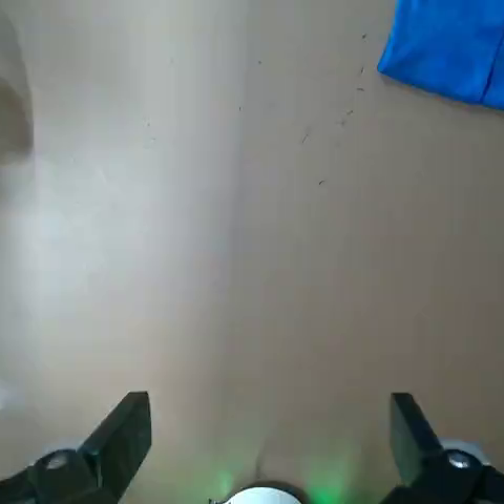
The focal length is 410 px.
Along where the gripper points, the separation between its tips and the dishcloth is thirty-two centimetres.
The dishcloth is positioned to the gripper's right.
